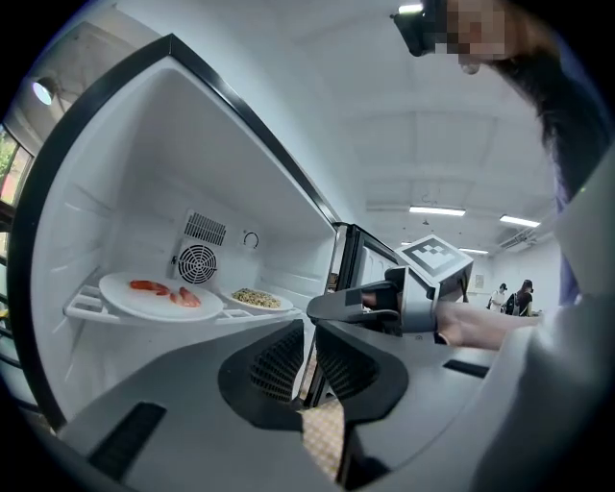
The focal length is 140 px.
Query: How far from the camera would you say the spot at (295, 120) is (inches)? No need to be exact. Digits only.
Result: 51
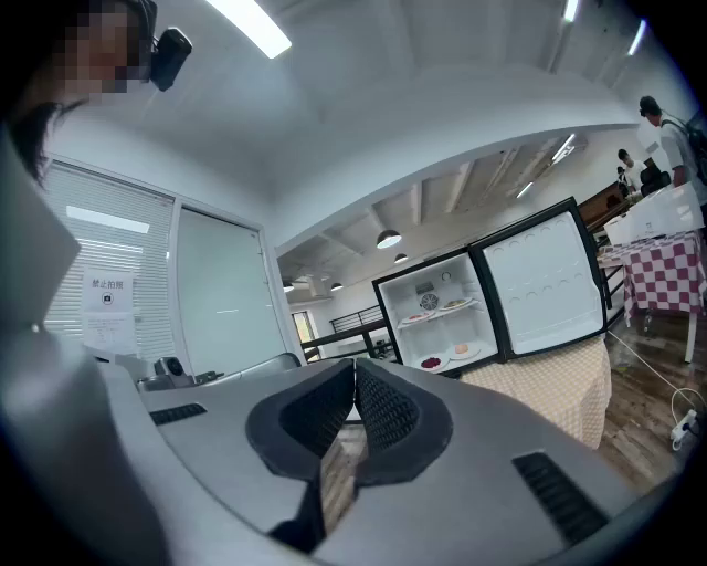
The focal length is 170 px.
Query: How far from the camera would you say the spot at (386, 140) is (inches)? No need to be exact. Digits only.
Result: 61
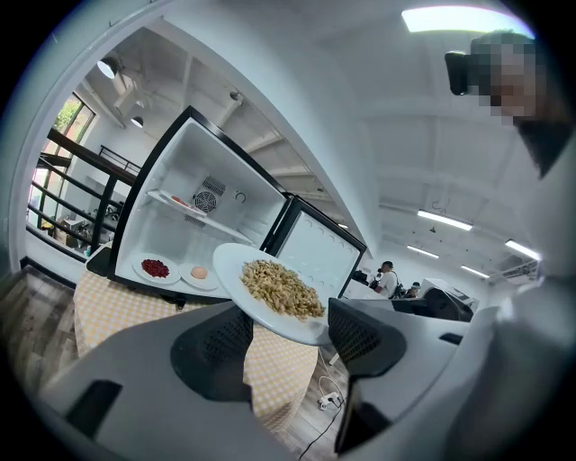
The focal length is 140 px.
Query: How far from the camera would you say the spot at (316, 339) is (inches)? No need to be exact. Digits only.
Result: 3
